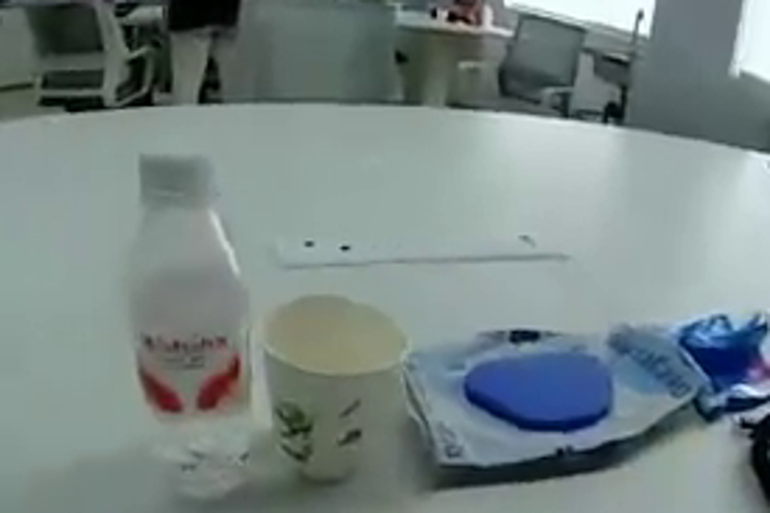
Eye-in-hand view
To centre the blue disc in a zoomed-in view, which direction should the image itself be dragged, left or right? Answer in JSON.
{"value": "left"}
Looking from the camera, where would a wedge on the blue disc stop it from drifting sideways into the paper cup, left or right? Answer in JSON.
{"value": "left"}
